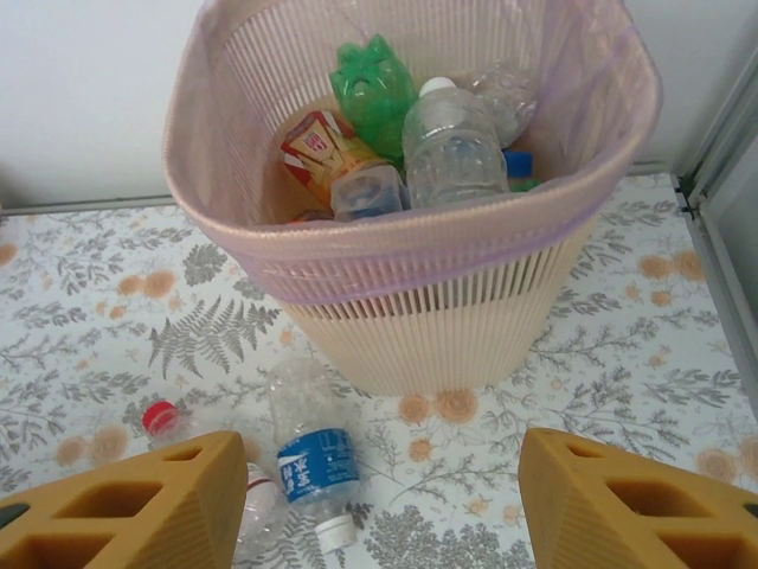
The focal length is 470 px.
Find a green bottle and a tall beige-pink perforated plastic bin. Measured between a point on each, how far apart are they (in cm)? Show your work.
Green bottle: pixel (374, 77), depth ≈ 32.8 cm
Tall beige-pink perforated plastic bin: pixel (437, 331), depth ≈ 30.9 cm
Offset across the image ≈ 18.2 cm
Depth offset = 32.8 - 30.9 = 1.9 cm
Distance = √(offset across the image² + depth offset²) = √(18.2² + 1.9²) = 18.3 cm
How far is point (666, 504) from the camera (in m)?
0.071
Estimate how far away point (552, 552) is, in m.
0.079
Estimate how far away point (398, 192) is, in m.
0.262
